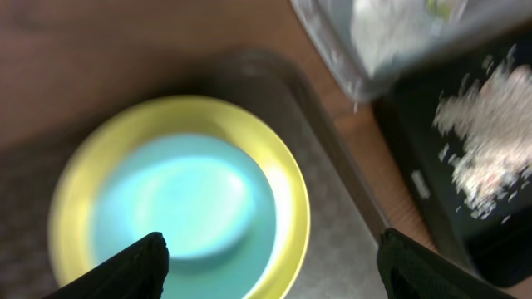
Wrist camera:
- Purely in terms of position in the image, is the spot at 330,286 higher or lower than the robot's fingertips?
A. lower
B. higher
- A. lower
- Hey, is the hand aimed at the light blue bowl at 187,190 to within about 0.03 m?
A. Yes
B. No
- B. No
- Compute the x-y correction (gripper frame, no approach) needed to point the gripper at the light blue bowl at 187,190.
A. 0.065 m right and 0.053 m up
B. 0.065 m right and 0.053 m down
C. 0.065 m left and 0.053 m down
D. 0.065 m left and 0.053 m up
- C. 0.065 m left and 0.053 m down
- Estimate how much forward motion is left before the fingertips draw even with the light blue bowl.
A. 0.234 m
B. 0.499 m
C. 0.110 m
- C. 0.110 m
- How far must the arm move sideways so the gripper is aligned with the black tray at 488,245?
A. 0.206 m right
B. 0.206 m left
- A. 0.206 m right
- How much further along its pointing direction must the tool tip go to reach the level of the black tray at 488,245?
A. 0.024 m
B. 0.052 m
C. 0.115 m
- C. 0.115 m
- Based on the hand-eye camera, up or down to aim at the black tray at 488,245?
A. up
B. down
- B. down
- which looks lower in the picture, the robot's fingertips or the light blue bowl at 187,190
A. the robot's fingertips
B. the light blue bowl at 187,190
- A. the robot's fingertips
